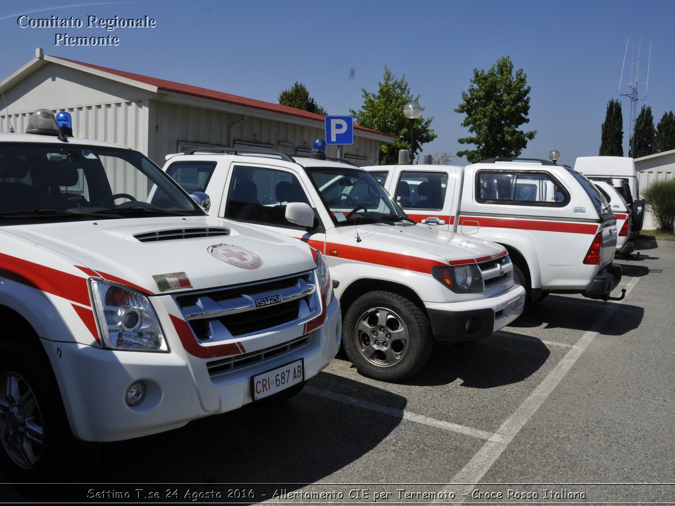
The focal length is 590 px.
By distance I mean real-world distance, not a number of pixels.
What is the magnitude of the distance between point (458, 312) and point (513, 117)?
28332 mm

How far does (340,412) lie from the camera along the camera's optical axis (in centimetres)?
447

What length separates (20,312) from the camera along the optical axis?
2923 mm

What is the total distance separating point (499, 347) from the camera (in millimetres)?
6505

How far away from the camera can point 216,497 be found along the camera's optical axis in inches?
127

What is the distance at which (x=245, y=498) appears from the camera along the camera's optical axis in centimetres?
325

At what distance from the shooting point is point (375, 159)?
19.7 m

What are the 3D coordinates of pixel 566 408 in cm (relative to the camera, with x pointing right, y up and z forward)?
(184, -126, 475)

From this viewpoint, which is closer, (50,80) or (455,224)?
(455,224)

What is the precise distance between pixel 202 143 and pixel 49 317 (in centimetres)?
992

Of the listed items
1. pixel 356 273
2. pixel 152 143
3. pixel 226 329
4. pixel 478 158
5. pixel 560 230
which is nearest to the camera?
pixel 226 329

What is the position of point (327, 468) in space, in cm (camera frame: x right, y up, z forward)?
(-6, -132, 360)

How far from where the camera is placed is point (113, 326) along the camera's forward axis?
2.80 meters

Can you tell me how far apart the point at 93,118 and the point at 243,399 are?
35.6 feet

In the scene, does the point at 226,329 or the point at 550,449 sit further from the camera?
the point at 550,449

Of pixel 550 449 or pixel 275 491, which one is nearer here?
pixel 275 491

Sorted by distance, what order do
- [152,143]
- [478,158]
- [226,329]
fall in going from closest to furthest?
[226,329] < [152,143] < [478,158]

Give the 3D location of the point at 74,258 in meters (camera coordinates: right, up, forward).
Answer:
(-1.33, -0.03, 2.97)

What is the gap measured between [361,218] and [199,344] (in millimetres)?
3111

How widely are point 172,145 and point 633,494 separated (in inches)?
402

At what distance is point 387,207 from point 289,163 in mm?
1221

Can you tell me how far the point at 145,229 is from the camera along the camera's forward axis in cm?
360

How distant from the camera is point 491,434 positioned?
4.19 metres
